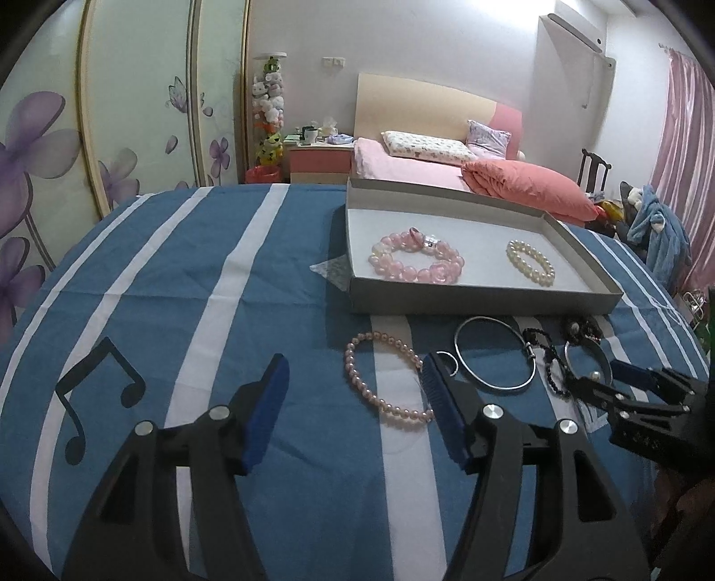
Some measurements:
Q1. is the camera less than 70 centimeters away from the surface at (x=536, y=119)
(yes/no)
A1. No

Q2. Checking: how far is the surface at (x=438, y=83) from my camera right now? Answer in a sentence.
A2. The surface at (x=438, y=83) sits about 165.0 centimeters away.

Q3. From the camera's point of view, is the surface at (x=178, y=354) or the surface at (x=434, y=280) farther away? Tell me briefly.
A3. The surface at (x=434, y=280), by depth.

Q4. Could you work out the distance between the surface at (x=434, y=280) and the surface at (x=536, y=119)? Tell me briefly.
A4. Roughly 276.0 centimeters in a straight line.

Q5. How far is the surface at (x=521, y=158) from me, looking through this camera? Tell me briefly.
A5. Estimated at 195.8 centimeters.

Q6. What's the distance to the surface at (x=312, y=278) from the camera position? Tell me briefly.
A6. About 22.9 centimeters from the camera.

